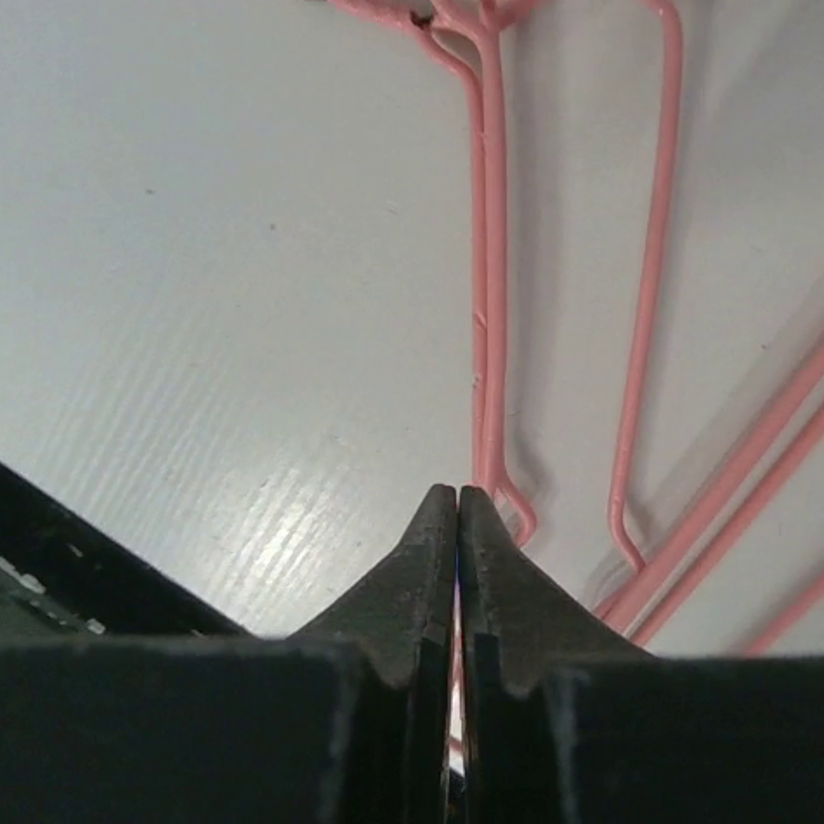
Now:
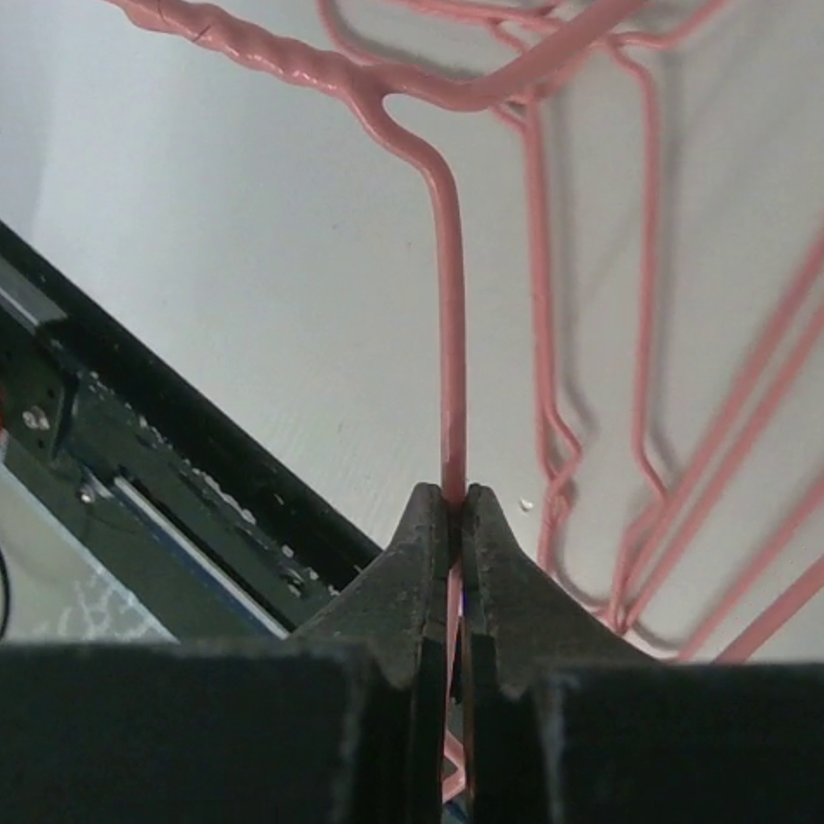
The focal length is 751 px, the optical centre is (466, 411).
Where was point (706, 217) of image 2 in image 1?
[735, 227]
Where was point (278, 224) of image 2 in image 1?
[56, 180]
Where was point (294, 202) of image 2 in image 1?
[82, 147]
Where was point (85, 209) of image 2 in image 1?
out of view
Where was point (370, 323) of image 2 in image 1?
[217, 337]
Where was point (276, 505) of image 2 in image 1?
[73, 560]
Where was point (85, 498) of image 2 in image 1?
out of view
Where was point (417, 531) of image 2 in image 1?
on the gripper
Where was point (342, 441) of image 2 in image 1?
[176, 492]
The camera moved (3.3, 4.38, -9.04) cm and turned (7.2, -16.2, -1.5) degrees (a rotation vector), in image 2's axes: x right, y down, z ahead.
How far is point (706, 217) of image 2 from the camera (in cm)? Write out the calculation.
Same point in image 1: (735, 227)
Lens distortion: small
With the camera's turn undone = (735, 227) rotated by (-7.2, 16.2, 1.5) degrees = (1004, 315)
Shift in x = 1004 − 706 = 298 px
Pixels from centre = 1004 − 466 = 538 px
Depth = (focal length × move right − pixels from centre × move ahead) ÷ shift = (751 × 3.3 − 538 × (-9.04)) ÷ 298 = (2478.3 − (-4863.52)) ÷ 298 = 7341.82 ÷ 298 = 24.6 cm
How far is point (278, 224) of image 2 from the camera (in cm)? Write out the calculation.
Same point in image 1: (56, 180)
Lens distortion: small
With the camera's turn undone = (56, 180) rotated by (-7.2, 16.2, 1.5) degrees = (312, 291)
Shift in y = 291 − 224 = 67 px
Pixels from centre = 291 − 411 = -120 px
Depth = (focal length × move down − pixels from centre × move ahead) ÷ shift = (751 × 4.38 − (-120) × (-9.04)) ÷ 67 = (3289.38 − 1084.8) ÷ 67 = 2204.58 ÷ 67 = 32.9 cm
